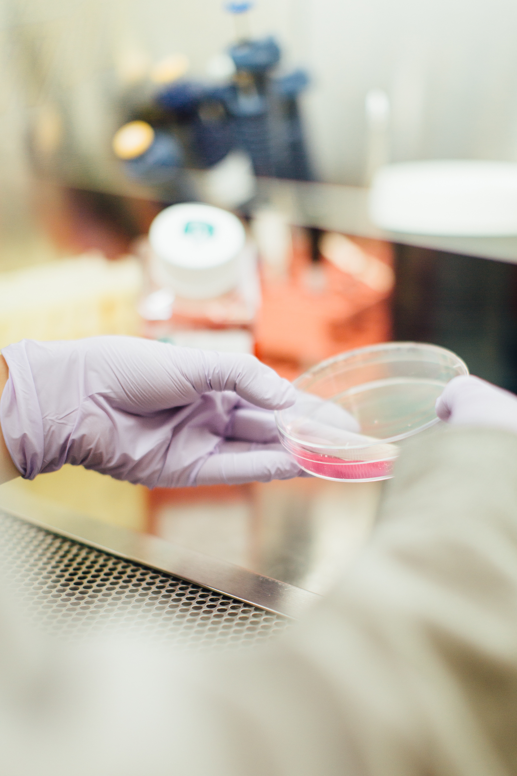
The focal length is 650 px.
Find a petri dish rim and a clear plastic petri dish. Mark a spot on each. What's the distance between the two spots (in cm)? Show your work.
Petri dish rim: pixel (364, 352), depth ≈ 34.9 cm
Clear plastic petri dish: pixel (365, 409), depth ≈ 34.2 cm
Gap across the image ≈ 3.0 cm
Depth gap = 34.9 - 34.2 = 0.7 cm
Distance = √(gap across the image² + depth gap²) = √(3.0² + 0.7²) = 3.1 cm
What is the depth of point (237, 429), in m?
0.337
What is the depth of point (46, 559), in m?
0.279
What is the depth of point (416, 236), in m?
0.460
